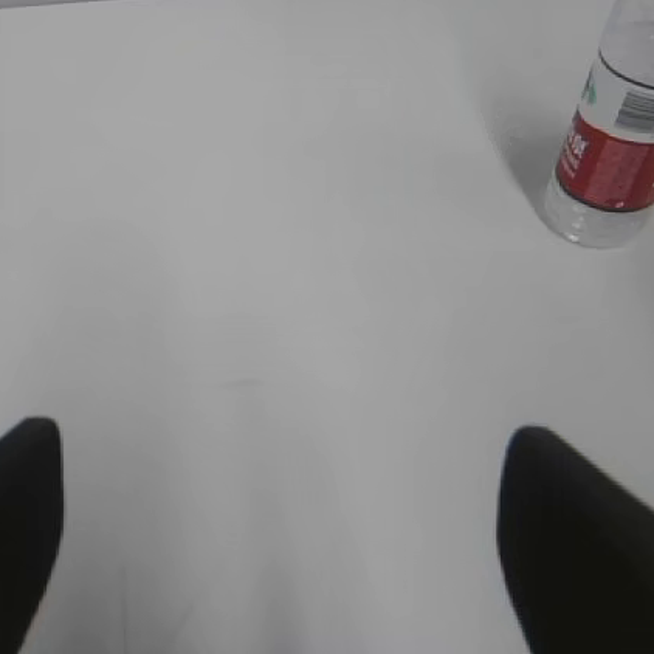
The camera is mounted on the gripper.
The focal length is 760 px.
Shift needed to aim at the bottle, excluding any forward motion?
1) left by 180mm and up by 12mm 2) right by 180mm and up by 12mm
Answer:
2
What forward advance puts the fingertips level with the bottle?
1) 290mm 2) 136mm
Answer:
1
